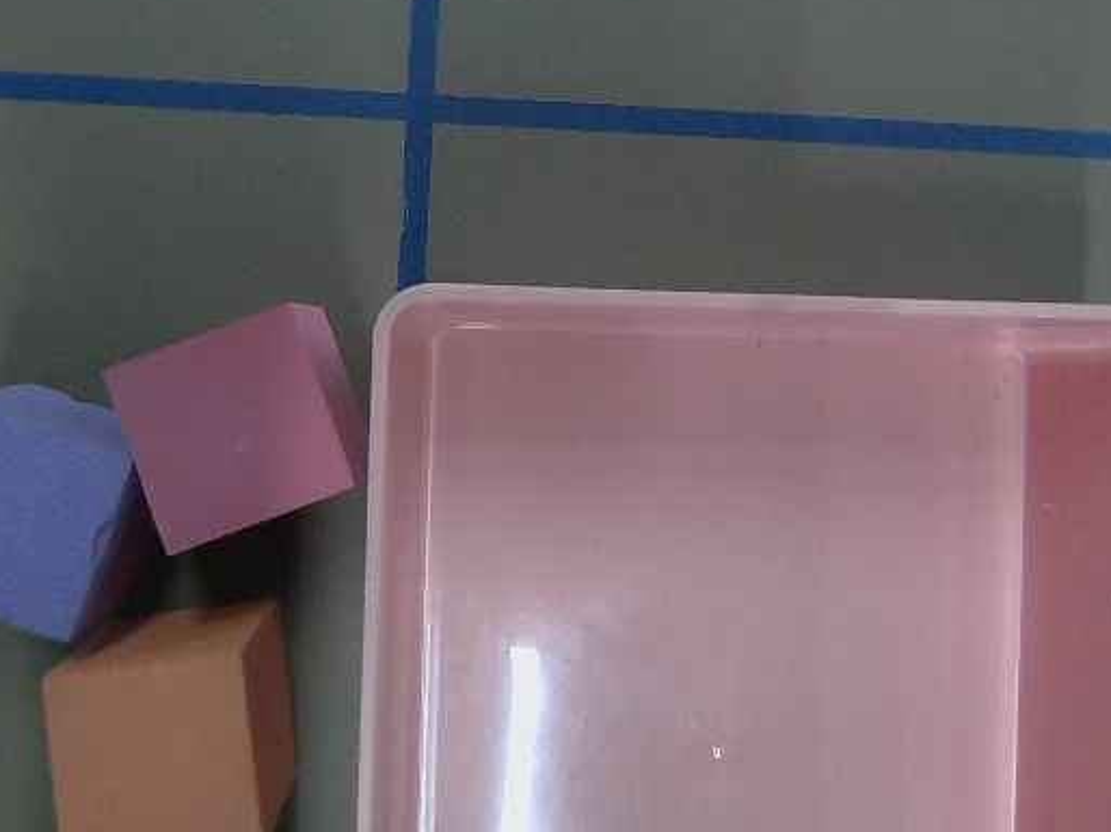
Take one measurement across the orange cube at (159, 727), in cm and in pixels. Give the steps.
Actual size ≈ 7.9 cm
Edges: (48, 740), (291, 713)
Apparent size = √((291 - 48)² + (740 - 713)²) = 244 px
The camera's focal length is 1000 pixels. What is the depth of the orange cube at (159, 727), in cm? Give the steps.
Depth = focal length · actual size / apparent size = 1000 · 7.9 / 244 = 32.4 cm
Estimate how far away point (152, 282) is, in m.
0.36
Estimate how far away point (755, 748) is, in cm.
37.0
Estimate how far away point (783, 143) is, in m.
0.37
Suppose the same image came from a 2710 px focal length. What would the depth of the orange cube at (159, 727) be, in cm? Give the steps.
Depth = focal length · actual size / apparent size = 2710 · 7.9 / 244 = 87.7 cm
